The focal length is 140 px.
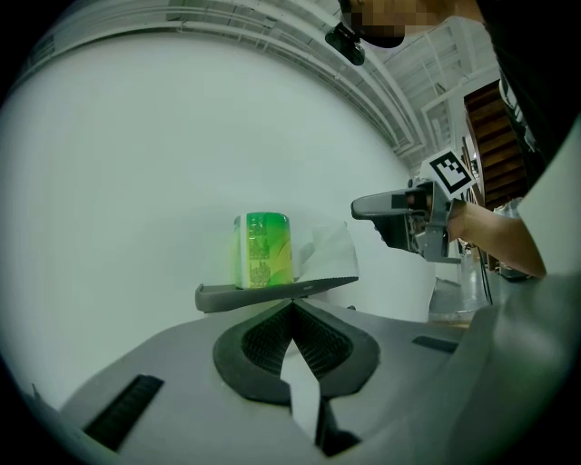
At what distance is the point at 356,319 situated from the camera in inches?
2.48

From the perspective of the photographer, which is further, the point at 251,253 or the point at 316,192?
the point at 316,192

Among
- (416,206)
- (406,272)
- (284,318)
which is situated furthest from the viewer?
(406,272)

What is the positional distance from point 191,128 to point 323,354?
1.427 feet

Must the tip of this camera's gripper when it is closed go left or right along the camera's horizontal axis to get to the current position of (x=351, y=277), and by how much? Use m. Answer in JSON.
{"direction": "right", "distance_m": 0.106}

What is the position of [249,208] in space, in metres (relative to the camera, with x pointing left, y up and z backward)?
(0.086, 0.048, -0.269)

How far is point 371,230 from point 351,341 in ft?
1.86

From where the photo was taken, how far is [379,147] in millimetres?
1076

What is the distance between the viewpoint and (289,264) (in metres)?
0.19

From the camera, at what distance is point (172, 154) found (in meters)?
0.20

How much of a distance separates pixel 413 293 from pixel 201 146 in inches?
52.33

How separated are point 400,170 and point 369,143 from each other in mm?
975

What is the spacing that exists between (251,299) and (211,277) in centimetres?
11.0

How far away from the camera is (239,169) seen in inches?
10.84

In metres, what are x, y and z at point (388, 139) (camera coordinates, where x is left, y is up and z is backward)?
(-1.416, 1.363, -1.537)

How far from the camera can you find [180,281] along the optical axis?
177 mm

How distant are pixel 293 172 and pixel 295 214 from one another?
0.13m

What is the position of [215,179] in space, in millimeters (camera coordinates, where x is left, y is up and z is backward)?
(152, 105, -244)

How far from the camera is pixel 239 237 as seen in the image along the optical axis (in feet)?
0.59

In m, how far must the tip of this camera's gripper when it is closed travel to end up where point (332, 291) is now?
0.27

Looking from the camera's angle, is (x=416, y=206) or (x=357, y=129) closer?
(x=416, y=206)

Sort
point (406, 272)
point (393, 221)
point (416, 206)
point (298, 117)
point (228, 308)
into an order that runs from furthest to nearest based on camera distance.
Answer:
1. point (406, 272)
2. point (298, 117)
3. point (393, 221)
4. point (416, 206)
5. point (228, 308)

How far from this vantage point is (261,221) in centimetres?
18.2

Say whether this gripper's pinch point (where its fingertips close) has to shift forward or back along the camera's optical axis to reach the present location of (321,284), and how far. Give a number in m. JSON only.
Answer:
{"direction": "forward", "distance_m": 0.091}

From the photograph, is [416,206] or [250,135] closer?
[416,206]

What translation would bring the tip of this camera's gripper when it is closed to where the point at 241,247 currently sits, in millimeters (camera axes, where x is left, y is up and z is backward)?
(74, 33, -65)

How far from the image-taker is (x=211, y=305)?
0.12 meters
